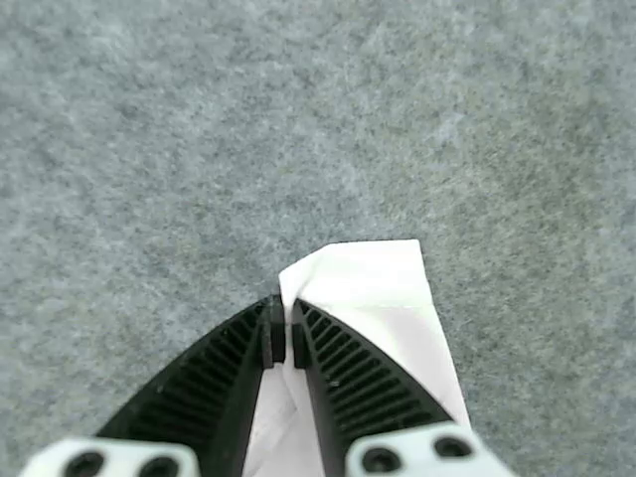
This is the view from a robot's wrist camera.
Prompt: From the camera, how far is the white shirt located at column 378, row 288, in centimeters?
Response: 12.3 centimeters.

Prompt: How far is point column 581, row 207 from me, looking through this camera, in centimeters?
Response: 12.8 centimeters.

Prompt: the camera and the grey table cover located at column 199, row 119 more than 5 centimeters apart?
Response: Yep.

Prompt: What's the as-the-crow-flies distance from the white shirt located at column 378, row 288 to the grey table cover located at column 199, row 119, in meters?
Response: 0.065 meters.

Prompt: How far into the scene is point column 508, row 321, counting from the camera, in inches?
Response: 5.2 inches.

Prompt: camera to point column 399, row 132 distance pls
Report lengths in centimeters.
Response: 12.1 centimeters.

